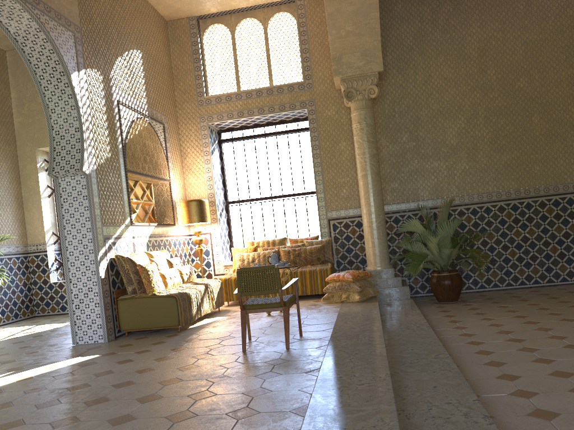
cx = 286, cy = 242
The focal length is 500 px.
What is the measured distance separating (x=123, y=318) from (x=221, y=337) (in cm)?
224

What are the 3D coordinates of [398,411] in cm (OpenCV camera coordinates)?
(106, 161, 471)

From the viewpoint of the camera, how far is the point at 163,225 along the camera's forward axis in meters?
12.2

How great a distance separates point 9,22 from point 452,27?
10.1m

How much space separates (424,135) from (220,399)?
393 inches

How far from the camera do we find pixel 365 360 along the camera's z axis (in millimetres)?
5972

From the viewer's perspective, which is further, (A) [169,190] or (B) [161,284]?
(A) [169,190]

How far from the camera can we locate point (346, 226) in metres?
13.3

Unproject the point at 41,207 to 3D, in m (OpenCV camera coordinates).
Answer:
(-7.29, -1.05, 14.71)

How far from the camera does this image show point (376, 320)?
8493mm

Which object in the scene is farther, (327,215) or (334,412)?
(327,215)

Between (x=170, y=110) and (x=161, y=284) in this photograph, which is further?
(x=170, y=110)

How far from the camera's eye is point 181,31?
13.9 meters

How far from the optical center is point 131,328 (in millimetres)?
9415

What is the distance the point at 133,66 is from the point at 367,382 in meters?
9.44

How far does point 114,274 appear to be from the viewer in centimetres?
962

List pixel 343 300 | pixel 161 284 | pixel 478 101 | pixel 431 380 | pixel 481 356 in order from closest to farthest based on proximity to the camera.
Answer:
pixel 431 380
pixel 481 356
pixel 161 284
pixel 343 300
pixel 478 101

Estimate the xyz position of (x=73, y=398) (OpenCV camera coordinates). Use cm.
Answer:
(-244, 178, 566)

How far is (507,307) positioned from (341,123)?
6.23 metres

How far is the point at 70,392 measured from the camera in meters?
5.92

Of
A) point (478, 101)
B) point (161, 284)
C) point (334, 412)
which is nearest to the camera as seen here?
point (334, 412)

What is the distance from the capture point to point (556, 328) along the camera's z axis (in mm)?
8044

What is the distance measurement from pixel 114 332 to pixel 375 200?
22.2 feet
